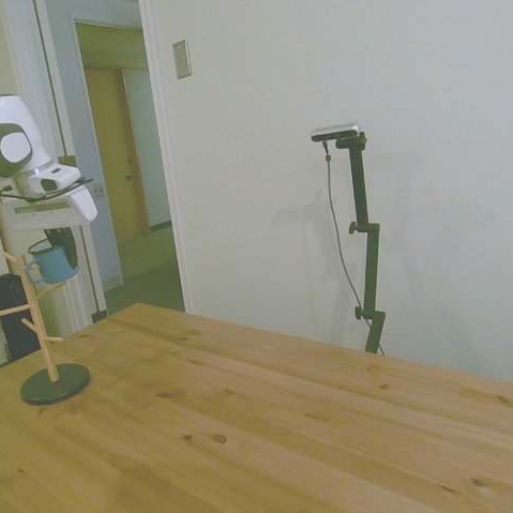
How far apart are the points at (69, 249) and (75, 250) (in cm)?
2.1
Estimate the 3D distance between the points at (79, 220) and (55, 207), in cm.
5.5
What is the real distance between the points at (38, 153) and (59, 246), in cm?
19.6
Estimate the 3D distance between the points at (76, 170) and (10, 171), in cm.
13.0
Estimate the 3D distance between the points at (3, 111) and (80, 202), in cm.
19.4
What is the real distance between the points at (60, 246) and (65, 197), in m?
0.128
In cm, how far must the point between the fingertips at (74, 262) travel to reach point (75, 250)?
3.0
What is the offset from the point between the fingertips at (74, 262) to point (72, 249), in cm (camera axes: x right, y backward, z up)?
0.2, 2.2, 2.9
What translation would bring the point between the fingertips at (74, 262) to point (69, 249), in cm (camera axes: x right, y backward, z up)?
-0.1, 3.2, 2.9
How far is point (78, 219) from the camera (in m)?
0.804
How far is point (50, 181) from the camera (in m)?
0.760
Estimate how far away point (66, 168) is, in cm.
79.3
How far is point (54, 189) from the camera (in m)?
0.767
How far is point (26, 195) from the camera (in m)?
0.782
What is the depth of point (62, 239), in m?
0.856
